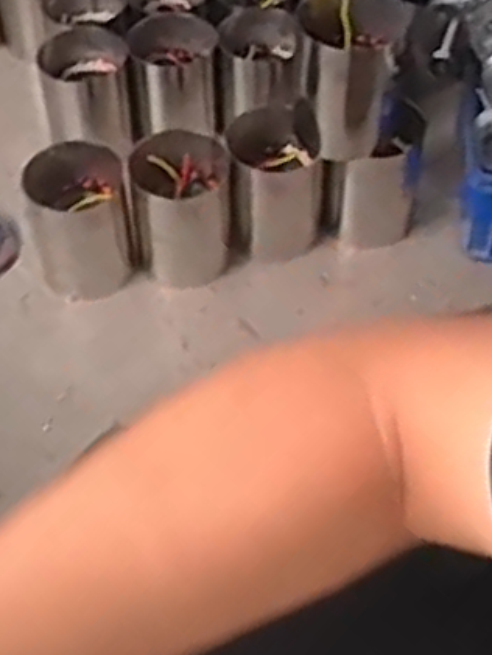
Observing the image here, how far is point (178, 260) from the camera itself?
4.047ft

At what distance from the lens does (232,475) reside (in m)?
0.383

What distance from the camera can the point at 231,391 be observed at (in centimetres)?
38.8

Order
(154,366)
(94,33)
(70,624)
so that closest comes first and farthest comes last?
(70,624), (154,366), (94,33)

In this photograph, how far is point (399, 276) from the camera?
1.263 m

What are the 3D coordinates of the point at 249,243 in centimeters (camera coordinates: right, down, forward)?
(0.5, -10.7, 128.3)

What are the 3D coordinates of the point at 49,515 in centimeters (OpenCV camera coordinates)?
(-7.1, 6.7, 37.2)

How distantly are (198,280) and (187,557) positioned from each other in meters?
0.881

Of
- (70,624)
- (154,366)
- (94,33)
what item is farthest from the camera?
(94,33)

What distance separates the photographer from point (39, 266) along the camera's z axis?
4.161ft

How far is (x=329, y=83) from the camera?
111.9 centimetres

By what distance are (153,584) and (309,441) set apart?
7.7 cm

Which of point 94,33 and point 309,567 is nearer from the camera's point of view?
point 309,567

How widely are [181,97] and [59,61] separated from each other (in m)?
0.181

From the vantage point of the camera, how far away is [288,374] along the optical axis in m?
0.391

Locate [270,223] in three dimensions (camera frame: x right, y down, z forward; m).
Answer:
(0.030, -0.130, 1.262)

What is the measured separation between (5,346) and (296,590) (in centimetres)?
88.5

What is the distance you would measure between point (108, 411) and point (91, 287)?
158mm

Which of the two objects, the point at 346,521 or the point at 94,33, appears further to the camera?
the point at 94,33

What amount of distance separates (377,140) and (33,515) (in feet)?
3.175

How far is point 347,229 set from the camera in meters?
1.290

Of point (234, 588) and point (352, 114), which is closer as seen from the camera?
point (234, 588)

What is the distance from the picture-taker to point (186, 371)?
1.189 m
